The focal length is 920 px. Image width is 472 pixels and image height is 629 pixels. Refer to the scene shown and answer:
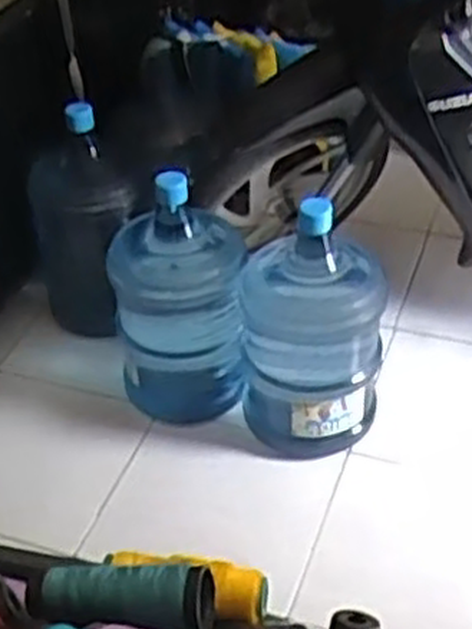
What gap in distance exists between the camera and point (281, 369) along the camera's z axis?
1.71 metres

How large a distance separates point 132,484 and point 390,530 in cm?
48.6

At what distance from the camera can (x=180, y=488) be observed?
170.1 centimetres

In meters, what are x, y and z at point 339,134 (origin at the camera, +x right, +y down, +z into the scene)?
(0.206, -0.356, 1.886)

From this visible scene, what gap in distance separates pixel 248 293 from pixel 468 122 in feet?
1.68

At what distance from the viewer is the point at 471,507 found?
172.8cm

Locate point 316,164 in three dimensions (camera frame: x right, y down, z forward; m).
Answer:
(0.167, -0.310, 1.966)

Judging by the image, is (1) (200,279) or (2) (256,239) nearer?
(1) (200,279)

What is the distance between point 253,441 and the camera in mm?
1784

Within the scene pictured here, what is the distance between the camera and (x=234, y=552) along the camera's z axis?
1660mm

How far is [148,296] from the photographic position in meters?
1.64

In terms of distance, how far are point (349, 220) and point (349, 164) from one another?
35.0 centimetres

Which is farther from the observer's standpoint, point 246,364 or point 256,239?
point 256,239

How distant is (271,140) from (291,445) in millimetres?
575

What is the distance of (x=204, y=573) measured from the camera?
1.865ft

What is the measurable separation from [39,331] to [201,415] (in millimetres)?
412

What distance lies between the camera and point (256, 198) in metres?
1.95

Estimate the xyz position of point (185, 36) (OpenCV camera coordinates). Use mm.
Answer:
(-120, -651, 2246)

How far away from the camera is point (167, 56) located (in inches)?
85.46

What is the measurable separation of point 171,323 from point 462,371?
26.13 inches
